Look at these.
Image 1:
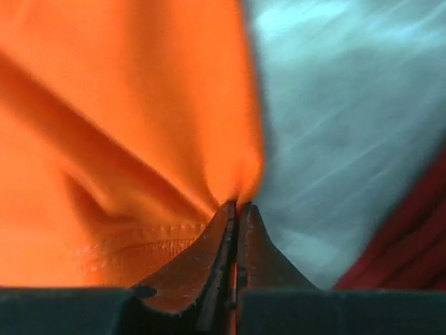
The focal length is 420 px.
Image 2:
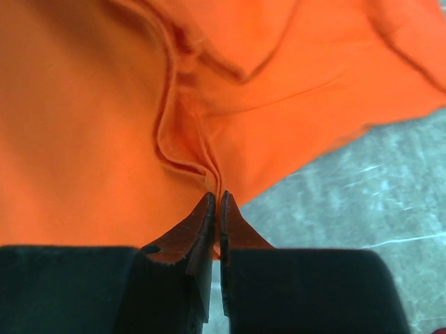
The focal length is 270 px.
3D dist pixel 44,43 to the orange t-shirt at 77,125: 52 millimeters.
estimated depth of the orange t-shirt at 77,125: 177 millimeters.
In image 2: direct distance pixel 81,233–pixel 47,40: 126 millimeters.
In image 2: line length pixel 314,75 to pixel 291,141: 50 millimeters.
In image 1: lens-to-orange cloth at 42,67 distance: 136 millimeters.
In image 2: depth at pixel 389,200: 245 millimeters.
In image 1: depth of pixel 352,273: 160 millimeters.
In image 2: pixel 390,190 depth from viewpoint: 243 millimeters.
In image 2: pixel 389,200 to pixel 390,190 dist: 9 millimeters.
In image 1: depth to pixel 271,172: 143 millimeters.
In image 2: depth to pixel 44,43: 166 millimeters.
